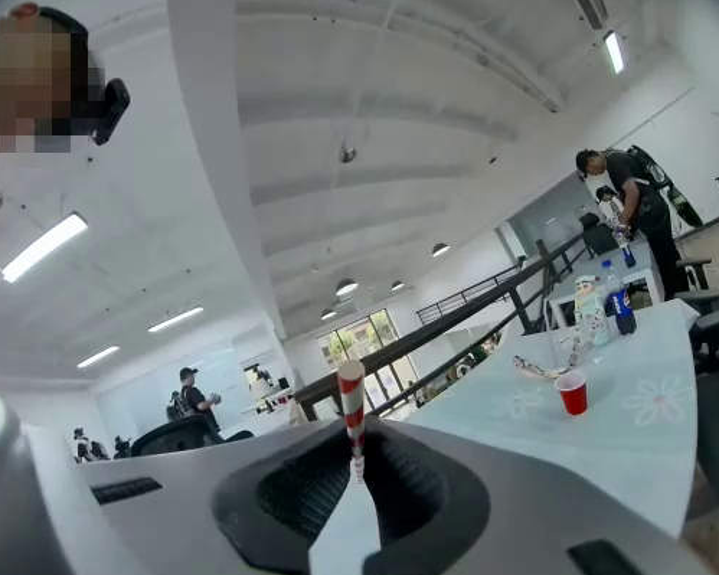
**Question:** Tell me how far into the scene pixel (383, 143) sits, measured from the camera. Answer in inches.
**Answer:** approx. 128.5 inches

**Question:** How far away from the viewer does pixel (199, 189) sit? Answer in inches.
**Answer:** approx. 97.6 inches

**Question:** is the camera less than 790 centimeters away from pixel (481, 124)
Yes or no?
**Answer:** yes

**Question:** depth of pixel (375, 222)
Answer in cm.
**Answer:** approx. 527.4 centimeters

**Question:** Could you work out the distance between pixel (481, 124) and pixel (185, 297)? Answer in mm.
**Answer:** approx. 7189 millimeters

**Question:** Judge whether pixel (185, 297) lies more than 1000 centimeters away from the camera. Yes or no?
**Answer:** no

